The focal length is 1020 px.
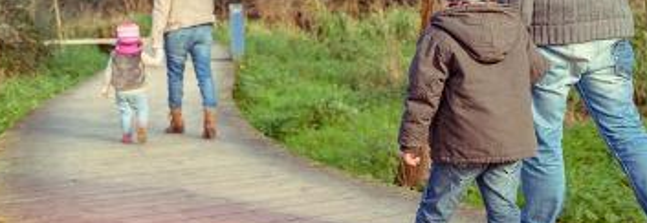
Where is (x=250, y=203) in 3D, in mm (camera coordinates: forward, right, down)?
(5793, -417, 527)

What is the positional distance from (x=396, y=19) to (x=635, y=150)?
1523cm

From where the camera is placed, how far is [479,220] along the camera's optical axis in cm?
517

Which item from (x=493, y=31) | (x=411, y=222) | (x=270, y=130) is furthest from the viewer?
(x=270, y=130)

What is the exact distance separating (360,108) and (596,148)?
3.29m

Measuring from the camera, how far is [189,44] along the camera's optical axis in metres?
8.39

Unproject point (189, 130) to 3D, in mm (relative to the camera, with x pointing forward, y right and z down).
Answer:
(9191, -1208, 174)

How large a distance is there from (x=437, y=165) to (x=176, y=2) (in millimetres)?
4901

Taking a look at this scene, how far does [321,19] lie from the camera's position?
22.3m

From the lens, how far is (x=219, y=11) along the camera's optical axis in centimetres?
3410

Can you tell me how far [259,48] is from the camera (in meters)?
19.4

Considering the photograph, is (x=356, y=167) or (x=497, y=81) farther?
(x=356, y=167)

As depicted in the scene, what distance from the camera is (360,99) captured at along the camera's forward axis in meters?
11.4

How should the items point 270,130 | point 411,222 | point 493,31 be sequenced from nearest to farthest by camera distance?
point 493,31
point 411,222
point 270,130

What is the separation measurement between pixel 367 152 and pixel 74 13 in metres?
30.0

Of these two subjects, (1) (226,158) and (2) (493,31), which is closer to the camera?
(2) (493,31)

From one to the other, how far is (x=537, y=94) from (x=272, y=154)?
3.92 m

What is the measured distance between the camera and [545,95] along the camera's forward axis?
156 inches

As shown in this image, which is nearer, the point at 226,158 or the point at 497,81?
the point at 497,81

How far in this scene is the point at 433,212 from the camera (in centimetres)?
375

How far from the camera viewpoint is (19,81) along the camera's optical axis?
15.3 metres

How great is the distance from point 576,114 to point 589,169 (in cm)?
235

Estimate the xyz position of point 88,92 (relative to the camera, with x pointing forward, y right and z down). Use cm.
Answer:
(1340, -310, -25)
